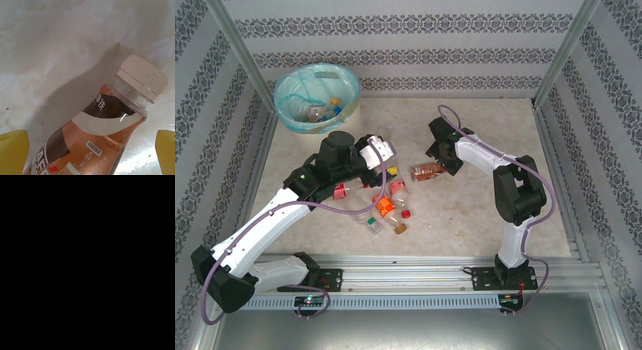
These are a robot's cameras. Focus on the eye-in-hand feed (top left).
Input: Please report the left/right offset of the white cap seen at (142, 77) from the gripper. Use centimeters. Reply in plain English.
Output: Estimate: 3.1cm right.
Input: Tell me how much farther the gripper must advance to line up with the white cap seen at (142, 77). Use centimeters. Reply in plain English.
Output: 2.2cm or so.
